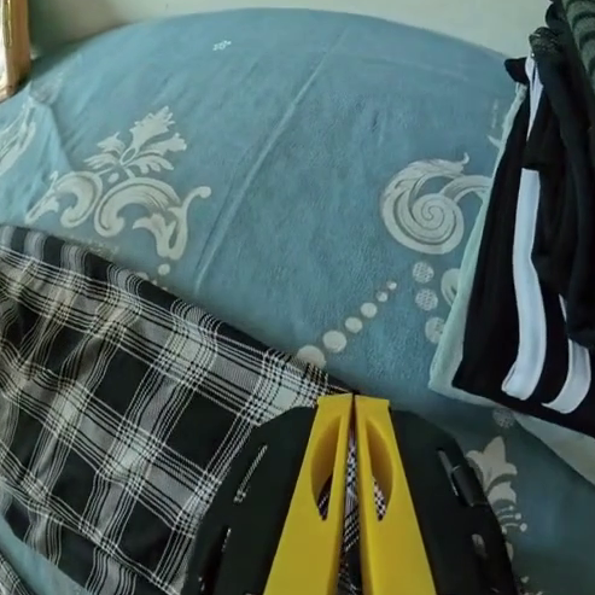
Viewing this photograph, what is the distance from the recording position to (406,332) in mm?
202

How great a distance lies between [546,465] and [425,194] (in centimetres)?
20.6

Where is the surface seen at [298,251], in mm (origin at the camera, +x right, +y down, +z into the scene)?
(0, -31, 238)

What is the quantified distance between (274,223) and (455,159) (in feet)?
0.502

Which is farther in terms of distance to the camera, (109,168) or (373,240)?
(109,168)

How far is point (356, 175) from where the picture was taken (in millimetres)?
259

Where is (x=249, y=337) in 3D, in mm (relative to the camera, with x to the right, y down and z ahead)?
(-30, 24, 214)

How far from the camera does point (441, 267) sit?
218 millimetres

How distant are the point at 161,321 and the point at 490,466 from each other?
233 mm

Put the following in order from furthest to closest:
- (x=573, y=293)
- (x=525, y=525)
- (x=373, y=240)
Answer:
1. (x=373, y=240)
2. (x=525, y=525)
3. (x=573, y=293)

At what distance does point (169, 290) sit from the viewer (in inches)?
9.56

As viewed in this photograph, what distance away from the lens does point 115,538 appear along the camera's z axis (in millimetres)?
170

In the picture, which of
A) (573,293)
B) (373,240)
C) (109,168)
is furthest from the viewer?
(109,168)

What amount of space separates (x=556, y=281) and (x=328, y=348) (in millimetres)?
131

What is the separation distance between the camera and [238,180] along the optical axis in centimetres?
27.3

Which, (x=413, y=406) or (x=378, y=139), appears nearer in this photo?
(x=413, y=406)

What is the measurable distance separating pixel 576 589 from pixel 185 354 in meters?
0.310

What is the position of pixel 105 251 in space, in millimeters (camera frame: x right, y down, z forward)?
(-160, -47, 271)

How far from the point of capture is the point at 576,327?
10.5 centimetres

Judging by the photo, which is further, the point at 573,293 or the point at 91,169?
the point at 91,169

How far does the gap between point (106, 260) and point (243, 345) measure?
0.147 m

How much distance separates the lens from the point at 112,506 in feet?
0.592

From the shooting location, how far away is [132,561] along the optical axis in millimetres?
162
